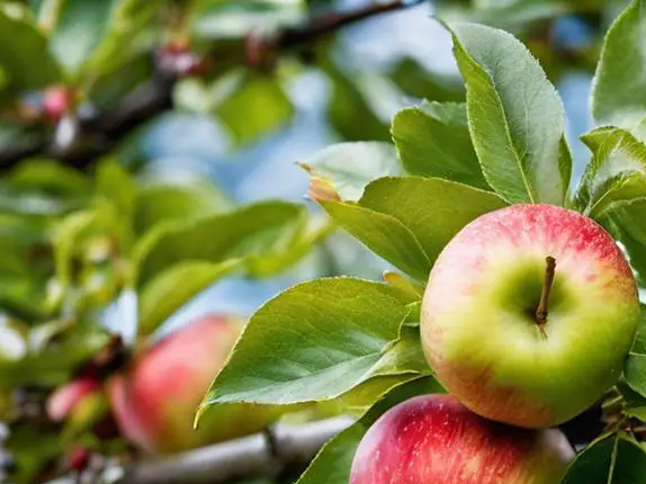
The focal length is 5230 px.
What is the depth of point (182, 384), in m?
1.97
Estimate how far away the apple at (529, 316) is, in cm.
155.4
